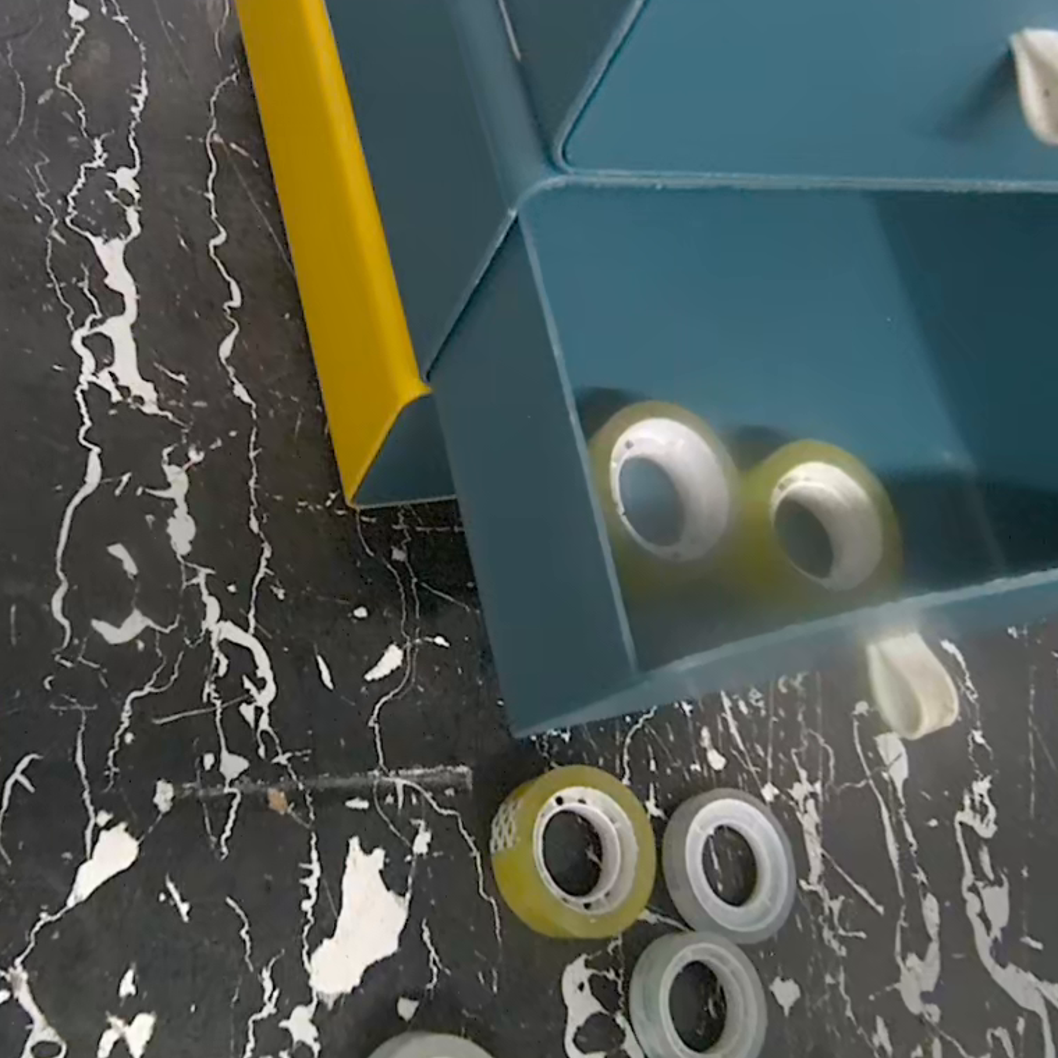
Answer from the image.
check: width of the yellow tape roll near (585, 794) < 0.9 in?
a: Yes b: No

b

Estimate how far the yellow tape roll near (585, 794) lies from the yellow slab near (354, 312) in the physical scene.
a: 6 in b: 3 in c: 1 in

a

